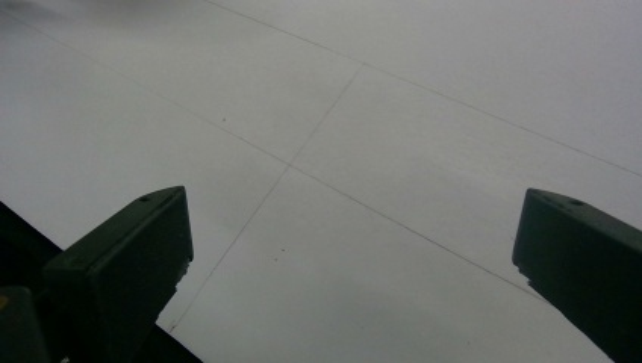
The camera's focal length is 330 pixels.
Prompt: What's the distance to point x=509, y=115 from the camera position?
A) 6.2 cm B) 20.8 cm C) 11.4 cm
Response: B) 20.8 cm

Prompt: Report the depth value at point x=529, y=347.
A) 3.2 cm B) 5.5 cm C) 9.2 cm D) 15.5 cm
Response: D) 15.5 cm

Prompt: How far away does point x=523, y=292 sit from the point where this was shot?
A) 24.7 cm B) 55.7 cm C) 16.5 cm D) 37.1 cm
Response: C) 16.5 cm

Prompt: Distance, point x=291, y=291 to point x=529, y=347?
A) 11.7 cm B) 20.7 cm C) 36.6 cm
Response: A) 11.7 cm

Prompt: Of point x=358, y=62 and point x=482, y=159, which lies nearer to the camera?
A) point x=358, y=62 B) point x=482, y=159
Response: B) point x=482, y=159

Prompt: Please tell me the depth of point x=71, y=94 as seen from the camera.
A) 11.4 cm B) 23.3 cm
Response: B) 23.3 cm

Prompt: Along the viewing direction, how far away is point x=291, y=291?
A) 16.9 cm B) 3.8 cm C) 8.0 cm
Response: A) 16.9 cm

